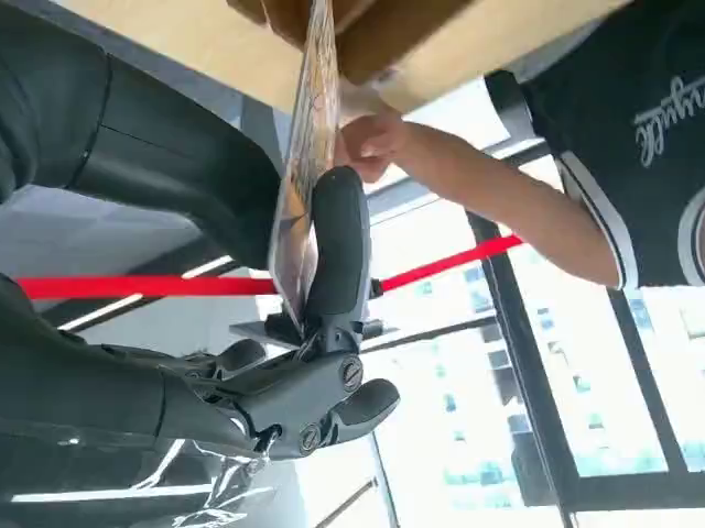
<question>What is the true 3D distance from the spot at pixel (x=423, y=32) to the spot at pixel (x=584, y=469)?</question>
<answer>Roughly 3.56 metres in a straight line.</answer>
<question>What is the true 3D distance from the spot at pixel (x=455, y=363) to the spot at pixel (x=539, y=348)?</question>
<answer>Roughly 0.65 metres in a straight line.</answer>
<question>What is the true 3D distance from the spot at pixel (x=409, y=74) to the spot at pixel (x=282, y=487)?</question>
<answer>Roughly 2.95 metres in a straight line.</answer>
<question>Could you estimate how far the spot at pixel (x=282, y=487) is from the camera?</question>
<answer>Approximately 2.97 metres.</answer>
